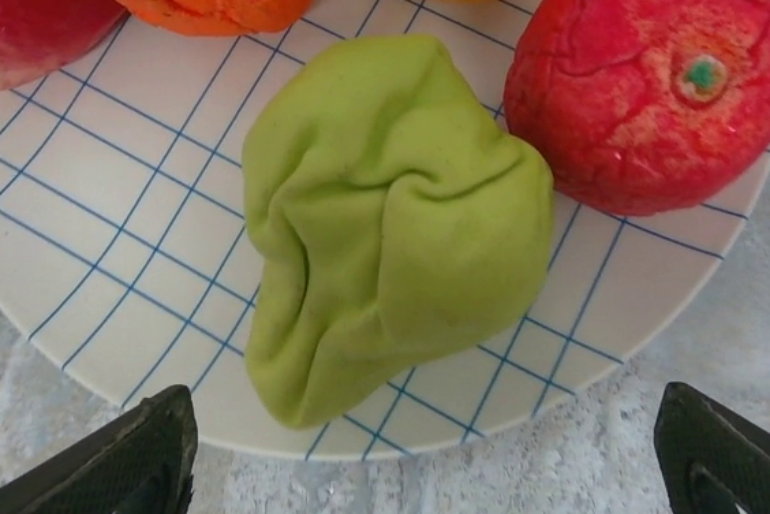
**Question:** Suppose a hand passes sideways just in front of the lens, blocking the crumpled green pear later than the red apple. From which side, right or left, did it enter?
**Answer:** right

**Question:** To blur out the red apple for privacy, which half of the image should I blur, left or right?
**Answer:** right

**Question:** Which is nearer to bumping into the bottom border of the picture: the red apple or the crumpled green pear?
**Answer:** the crumpled green pear

